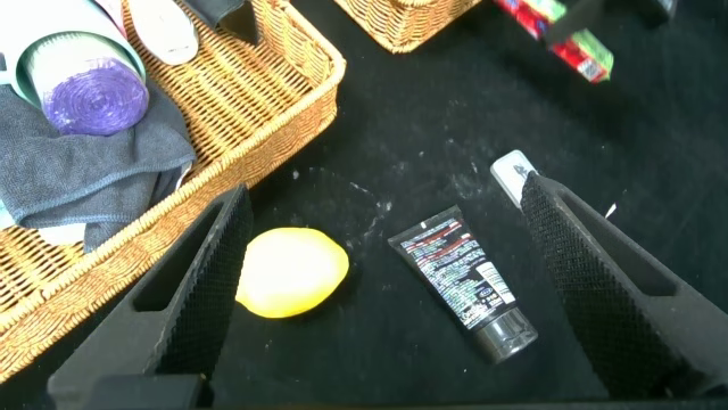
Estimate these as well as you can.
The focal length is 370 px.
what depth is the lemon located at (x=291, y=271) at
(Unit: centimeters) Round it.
26

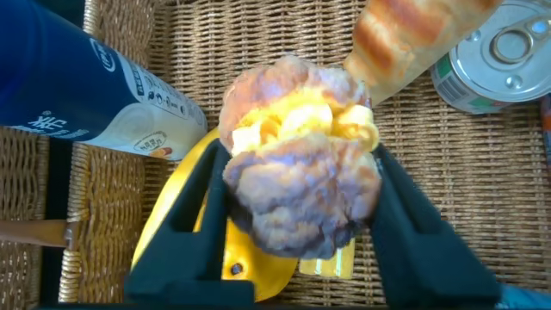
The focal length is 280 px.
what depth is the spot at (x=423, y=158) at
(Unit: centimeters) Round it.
20

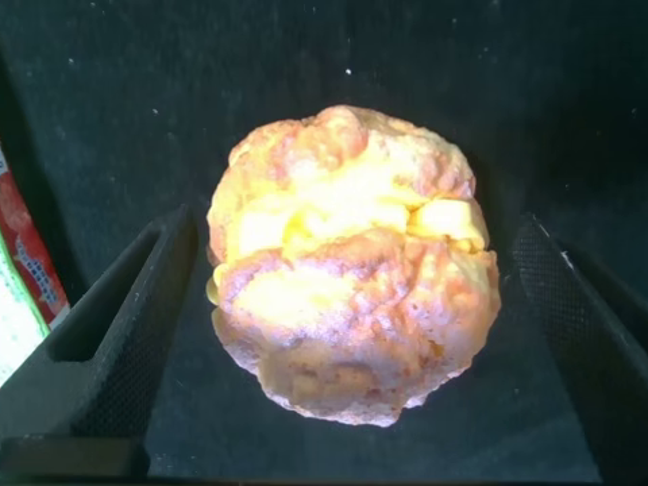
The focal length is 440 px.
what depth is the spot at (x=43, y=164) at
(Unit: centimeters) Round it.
13

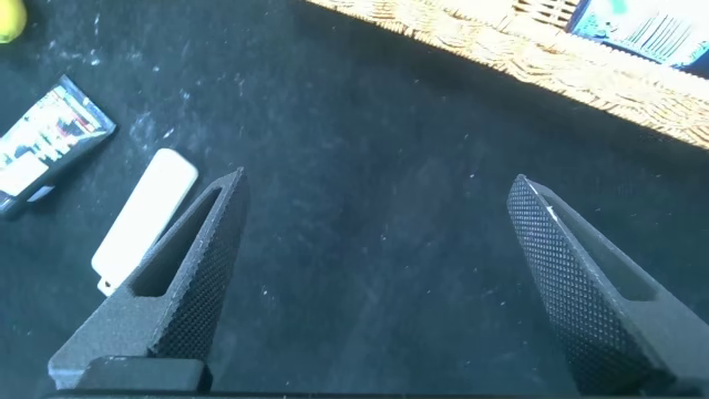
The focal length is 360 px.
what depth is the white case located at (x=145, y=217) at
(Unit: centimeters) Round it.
30

